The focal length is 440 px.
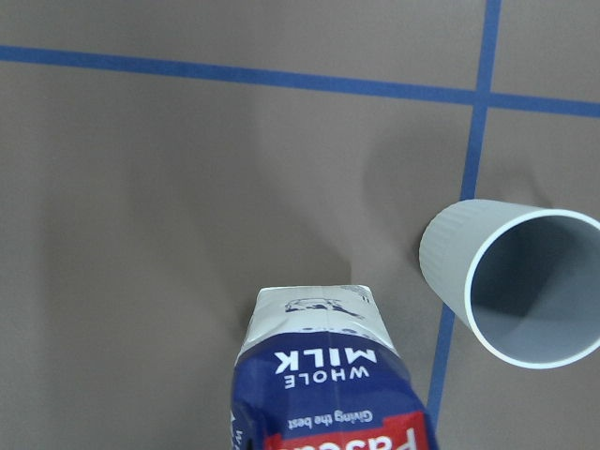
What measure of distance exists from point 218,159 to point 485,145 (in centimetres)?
18.1

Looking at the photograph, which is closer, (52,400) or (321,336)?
(321,336)

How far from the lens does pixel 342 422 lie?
0.156 meters

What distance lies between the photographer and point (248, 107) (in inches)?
11.48

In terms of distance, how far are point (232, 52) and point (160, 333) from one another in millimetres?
201

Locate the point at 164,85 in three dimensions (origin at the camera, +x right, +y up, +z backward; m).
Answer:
(-0.090, 0.094, -0.289)

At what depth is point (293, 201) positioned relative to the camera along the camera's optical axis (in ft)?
0.987

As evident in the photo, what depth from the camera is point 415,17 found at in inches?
11.20

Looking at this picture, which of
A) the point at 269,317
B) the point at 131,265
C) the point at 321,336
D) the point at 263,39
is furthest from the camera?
the point at 131,265

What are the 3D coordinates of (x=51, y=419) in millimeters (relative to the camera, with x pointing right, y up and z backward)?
(-185, -143, -323)

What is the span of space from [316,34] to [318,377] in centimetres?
21.8

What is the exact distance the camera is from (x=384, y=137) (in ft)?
0.969

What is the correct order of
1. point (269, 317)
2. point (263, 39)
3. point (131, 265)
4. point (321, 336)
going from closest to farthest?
point (321, 336) < point (269, 317) < point (263, 39) < point (131, 265)

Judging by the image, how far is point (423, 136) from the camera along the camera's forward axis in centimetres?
29.5

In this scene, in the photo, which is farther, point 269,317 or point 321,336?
point 269,317

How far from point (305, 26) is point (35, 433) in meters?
0.352

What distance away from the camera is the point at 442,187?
0.301m

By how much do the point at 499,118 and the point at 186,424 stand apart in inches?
12.27

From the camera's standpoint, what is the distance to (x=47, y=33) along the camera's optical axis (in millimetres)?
284

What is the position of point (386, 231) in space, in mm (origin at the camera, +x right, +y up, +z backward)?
(60, -2, -305)

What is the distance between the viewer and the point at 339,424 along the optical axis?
0.155 metres

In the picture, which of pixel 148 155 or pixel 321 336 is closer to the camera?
pixel 321 336

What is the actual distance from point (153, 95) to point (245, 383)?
0.203 metres
